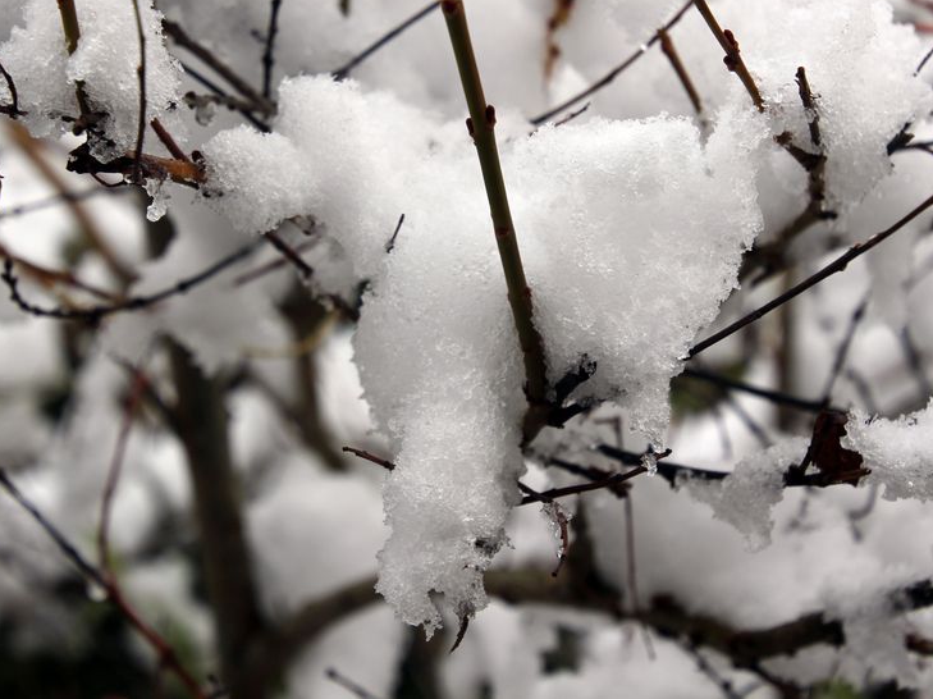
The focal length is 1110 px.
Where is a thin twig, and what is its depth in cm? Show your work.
Position in the image: (126, 302)
Edge pixels: (13, 302), (256, 246)
Apparent size = √((256 − 13)² + (302 − 246)²) = 249 px
Real size ≈ 6.6 cm
Distance from the camera = focal length × real size / apparent size = 1110 × 6.6 / 249 = 29.4 cm
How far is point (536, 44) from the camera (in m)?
0.303
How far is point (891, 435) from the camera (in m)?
0.221
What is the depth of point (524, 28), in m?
0.304
